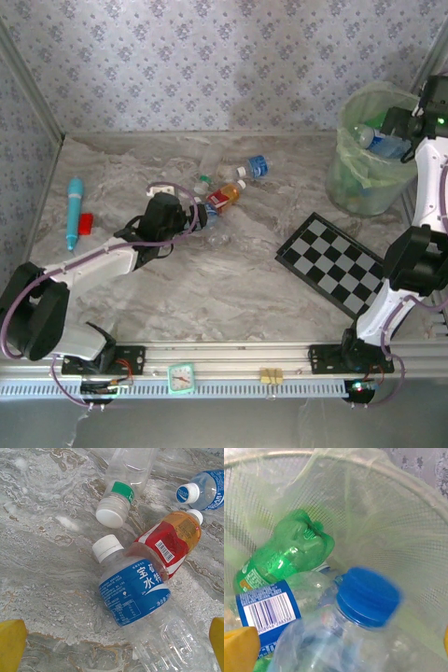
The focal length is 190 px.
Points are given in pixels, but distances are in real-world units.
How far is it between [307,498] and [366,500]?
0.195 ft

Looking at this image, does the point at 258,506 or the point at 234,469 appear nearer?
the point at 234,469

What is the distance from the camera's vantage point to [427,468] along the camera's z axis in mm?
238

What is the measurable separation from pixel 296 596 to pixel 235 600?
0.157 feet

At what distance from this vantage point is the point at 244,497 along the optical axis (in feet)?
0.582

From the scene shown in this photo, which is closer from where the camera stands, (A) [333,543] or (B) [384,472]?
(B) [384,472]

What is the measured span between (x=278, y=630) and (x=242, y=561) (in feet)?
0.390

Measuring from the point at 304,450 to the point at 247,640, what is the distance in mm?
139

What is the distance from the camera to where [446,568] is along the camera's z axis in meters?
0.130

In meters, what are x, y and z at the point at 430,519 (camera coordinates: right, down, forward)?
(0.065, -0.028, 0.128)

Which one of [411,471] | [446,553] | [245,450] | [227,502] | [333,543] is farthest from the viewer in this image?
[411,471]

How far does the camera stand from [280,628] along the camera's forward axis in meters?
0.151

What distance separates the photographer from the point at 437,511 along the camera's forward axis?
0.396ft

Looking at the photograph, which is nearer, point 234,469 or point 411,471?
point 234,469

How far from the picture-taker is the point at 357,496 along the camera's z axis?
0.583 ft

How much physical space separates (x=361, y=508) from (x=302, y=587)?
0.308ft

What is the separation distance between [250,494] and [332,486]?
7.4 cm

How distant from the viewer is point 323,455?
0.151 metres

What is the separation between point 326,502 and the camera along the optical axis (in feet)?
0.643

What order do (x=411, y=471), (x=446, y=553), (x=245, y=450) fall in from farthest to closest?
(x=411, y=471) > (x=245, y=450) > (x=446, y=553)

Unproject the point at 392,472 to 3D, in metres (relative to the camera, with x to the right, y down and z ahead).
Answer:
(0.042, -0.065, 0.139)

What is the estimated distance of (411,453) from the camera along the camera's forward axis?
0.255m

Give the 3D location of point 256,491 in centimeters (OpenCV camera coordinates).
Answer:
(-7.0, -6.0, 17.7)
